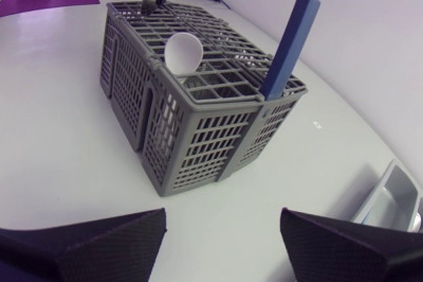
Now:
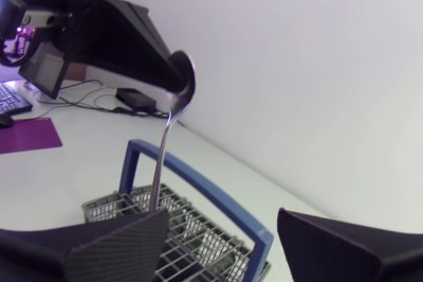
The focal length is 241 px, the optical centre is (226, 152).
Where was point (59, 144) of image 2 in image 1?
[96, 2]
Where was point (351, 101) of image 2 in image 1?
[406, 8]
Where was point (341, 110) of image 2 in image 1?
[394, 15]
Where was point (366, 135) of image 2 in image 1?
[417, 45]
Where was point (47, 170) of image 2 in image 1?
[78, 18]
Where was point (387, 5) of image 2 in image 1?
out of view
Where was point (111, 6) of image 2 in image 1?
moved
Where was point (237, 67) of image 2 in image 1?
out of view
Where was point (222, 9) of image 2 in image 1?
out of view
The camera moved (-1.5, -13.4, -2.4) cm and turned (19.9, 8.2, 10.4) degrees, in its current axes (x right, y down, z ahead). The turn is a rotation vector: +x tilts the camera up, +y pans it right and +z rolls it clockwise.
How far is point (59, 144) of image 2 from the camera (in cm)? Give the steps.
Same point in image 1: (96, 2)
Lens distortion: too large to triangulate
Estimated depth ≈ 58.3 cm
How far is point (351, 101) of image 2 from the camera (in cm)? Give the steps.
Same point in image 1: (406, 8)
Lens distortion: too large to triangulate
Estimated depth ≈ 62.3 cm
